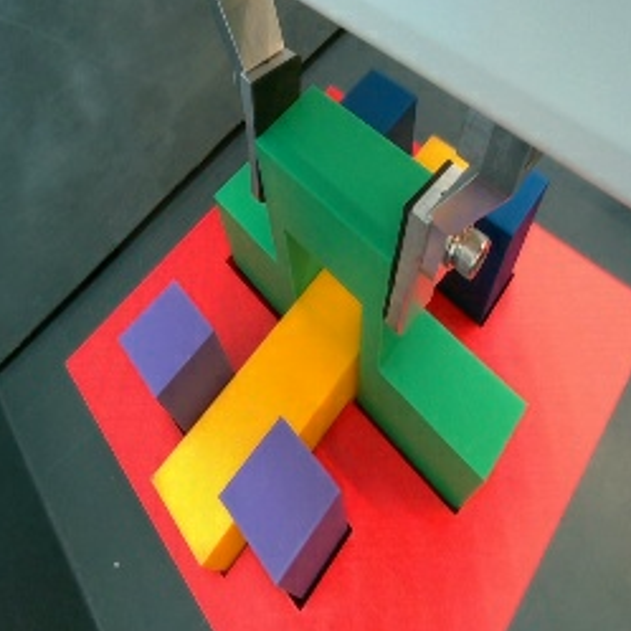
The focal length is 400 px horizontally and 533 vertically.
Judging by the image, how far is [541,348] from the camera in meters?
0.20

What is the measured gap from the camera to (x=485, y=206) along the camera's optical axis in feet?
0.32

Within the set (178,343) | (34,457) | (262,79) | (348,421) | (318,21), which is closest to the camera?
(262,79)

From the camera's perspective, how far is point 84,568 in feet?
0.76

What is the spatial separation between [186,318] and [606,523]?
9.09 inches

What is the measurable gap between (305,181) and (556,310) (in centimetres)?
15.0

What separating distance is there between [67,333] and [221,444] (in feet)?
0.68

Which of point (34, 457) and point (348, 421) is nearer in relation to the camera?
point (348, 421)

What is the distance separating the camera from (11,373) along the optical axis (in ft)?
0.97

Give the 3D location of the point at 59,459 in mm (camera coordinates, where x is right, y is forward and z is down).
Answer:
(-173, 262, 73)

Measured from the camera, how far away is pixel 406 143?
21.4cm

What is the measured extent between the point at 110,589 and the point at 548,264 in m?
0.28

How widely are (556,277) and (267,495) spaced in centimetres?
17.8

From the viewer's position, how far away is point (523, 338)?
20.2cm

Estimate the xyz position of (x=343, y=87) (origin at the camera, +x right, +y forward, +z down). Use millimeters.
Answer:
(27, 381, -165)

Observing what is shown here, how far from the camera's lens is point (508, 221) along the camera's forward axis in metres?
0.16

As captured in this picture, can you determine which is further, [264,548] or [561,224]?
[561,224]

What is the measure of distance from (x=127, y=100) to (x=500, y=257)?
0.30 m

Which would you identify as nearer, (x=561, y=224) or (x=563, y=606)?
(x=563, y=606)

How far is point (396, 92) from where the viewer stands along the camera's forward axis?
0.668 ft

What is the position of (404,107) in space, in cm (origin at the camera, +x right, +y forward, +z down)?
(4.4, 19.8, -7.8)

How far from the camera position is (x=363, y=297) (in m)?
0.15

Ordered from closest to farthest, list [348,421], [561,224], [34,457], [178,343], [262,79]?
[262,79] → [178,343] → [348,421] → [34,457] → [561,224]
